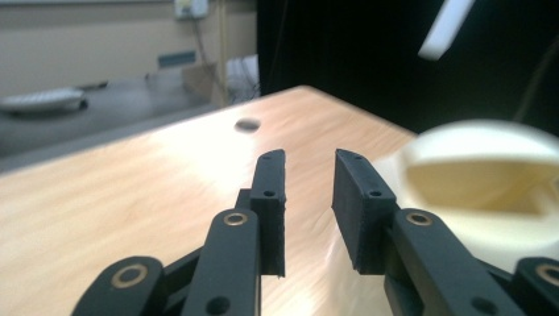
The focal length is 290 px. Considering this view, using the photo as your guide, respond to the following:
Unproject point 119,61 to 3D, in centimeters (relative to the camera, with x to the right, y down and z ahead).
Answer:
(-76.0, -46.1, 134.6)

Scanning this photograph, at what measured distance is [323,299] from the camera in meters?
0.291

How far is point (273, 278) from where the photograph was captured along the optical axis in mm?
306

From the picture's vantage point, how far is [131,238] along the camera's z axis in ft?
1.090

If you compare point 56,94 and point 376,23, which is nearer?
point 376,23

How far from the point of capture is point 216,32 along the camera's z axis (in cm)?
158.7

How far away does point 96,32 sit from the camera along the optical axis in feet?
4.058

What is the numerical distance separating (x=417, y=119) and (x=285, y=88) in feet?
2.623

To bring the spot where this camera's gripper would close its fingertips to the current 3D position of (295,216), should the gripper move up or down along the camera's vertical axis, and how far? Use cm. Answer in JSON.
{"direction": "down", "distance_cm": 7.0}

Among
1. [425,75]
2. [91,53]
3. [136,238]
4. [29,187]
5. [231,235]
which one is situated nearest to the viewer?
[231,235]

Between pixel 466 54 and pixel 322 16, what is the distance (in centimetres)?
71.3

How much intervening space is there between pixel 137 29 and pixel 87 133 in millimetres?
631

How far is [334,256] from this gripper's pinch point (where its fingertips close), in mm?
251

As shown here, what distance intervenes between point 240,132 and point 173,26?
117.5 centimetres

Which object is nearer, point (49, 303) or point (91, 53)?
point (49, 303)

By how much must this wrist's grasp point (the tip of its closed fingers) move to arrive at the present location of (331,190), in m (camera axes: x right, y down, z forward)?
(0.068, 0.040, 0.314)

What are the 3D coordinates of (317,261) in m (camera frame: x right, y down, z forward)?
(0.043, 0.118, 0.326)

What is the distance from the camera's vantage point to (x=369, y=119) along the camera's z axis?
2.069 ft

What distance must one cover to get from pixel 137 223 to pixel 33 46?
123.2 centimetres

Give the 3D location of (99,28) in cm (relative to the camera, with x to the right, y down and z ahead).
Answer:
(-78.5, -56.7, 123.6)

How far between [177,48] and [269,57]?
486mm

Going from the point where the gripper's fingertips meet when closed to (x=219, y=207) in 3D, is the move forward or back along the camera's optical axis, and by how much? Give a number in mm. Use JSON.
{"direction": "forward", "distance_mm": 270}

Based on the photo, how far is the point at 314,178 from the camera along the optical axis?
446 mm

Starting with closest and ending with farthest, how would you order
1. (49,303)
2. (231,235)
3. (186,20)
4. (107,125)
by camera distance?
(231,235) < (49,303) < (186,20) < (107,125)

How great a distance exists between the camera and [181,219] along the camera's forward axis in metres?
0.363

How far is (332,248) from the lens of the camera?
13.52 inches

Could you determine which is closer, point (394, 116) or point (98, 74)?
point (394, 116)
